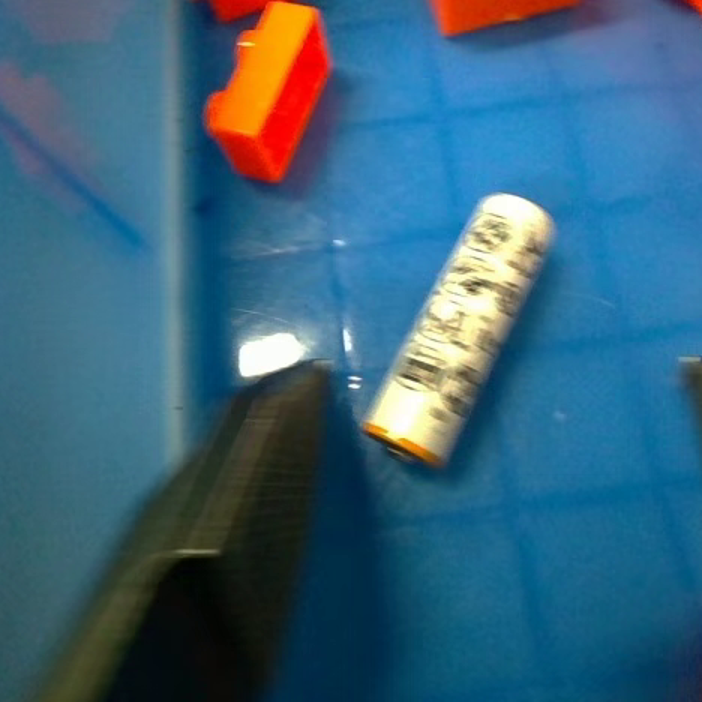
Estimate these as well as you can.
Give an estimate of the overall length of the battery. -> About 1.9 inches, I think.
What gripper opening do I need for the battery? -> roughly 0.6 inches
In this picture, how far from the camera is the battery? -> 3.8 inches, roughly.
